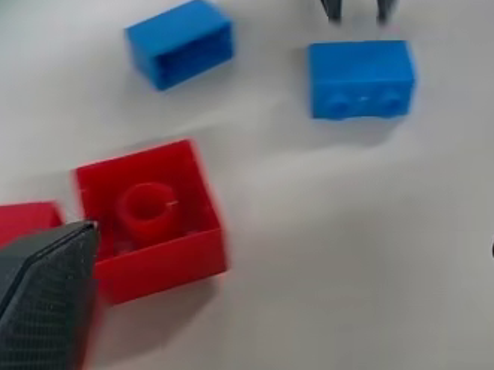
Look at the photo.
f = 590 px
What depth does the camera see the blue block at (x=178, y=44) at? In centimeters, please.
20.0 centimeters
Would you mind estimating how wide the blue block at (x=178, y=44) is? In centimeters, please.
2.5 centimeters
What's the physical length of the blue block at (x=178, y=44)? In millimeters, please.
37 millimeters
